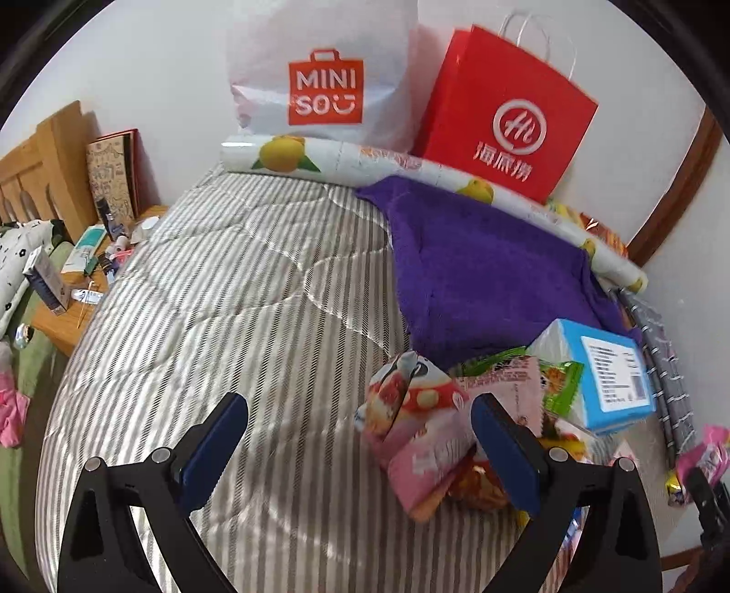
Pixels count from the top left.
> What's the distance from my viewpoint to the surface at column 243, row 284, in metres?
0.205 m or so.
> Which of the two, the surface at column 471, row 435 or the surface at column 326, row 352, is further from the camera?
My answer is the surface at column 326, row 352.
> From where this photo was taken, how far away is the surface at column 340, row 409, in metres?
0.163 m or so.
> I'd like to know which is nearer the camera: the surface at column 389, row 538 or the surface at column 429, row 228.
It looks like the surface at column 389, row 538 is nearer.
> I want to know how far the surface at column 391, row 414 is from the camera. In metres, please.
It's roughly 0.128 m from the lens.
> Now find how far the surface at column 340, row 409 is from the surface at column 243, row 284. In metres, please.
About 0.121 m, straight-line.
